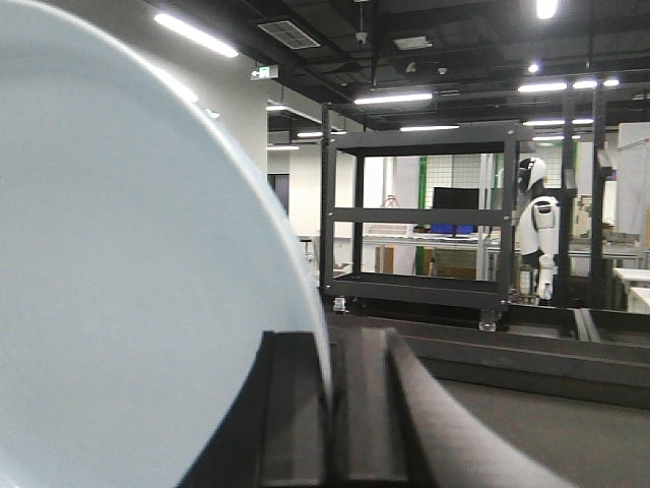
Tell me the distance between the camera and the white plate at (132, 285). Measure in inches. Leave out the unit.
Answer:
5.6
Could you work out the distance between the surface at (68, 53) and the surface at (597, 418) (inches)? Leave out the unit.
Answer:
40.3
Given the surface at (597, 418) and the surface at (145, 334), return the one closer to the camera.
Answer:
surface at (145, 334)
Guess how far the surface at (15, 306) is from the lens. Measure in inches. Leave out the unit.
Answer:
6.0
